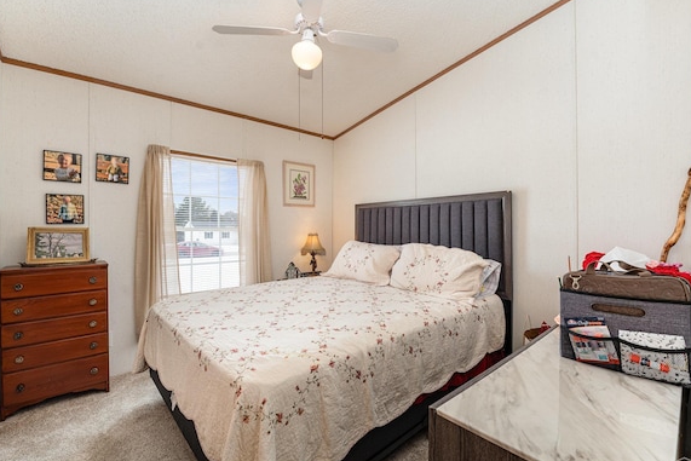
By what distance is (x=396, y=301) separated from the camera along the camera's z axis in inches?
91.9

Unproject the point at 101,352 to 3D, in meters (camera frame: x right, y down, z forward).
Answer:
(-1.90, 0.95, 2.47)

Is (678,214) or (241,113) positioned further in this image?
(241,113)

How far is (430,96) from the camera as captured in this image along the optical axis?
3234mm

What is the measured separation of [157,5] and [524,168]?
9.32 feet

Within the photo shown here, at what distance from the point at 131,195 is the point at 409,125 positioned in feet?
9.30

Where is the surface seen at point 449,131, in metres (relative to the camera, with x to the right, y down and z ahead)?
(0.99, -0.95, 3.08)

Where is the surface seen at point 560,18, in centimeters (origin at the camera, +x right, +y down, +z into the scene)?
(157, -155, 236)

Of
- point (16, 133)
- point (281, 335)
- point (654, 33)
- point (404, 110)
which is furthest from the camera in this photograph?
point (404, 110)

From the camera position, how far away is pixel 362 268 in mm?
3172

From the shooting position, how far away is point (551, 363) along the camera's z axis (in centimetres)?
122

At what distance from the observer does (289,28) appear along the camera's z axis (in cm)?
234

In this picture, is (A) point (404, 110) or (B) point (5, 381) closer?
(B) point (5, 381)

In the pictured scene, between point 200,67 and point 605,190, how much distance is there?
3.22m

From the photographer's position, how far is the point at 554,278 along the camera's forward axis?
243 centimetres

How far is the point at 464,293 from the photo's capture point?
2415 millimetres

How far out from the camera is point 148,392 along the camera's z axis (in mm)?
2510

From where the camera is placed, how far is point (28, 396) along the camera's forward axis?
86.0 inches

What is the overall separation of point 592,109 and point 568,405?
2.12 metres

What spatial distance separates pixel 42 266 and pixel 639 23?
4311mm

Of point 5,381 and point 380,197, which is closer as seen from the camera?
point 5,381

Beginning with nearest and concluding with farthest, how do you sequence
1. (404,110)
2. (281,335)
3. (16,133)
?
(281,335), (16,133), (404,110)

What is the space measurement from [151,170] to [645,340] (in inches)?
138
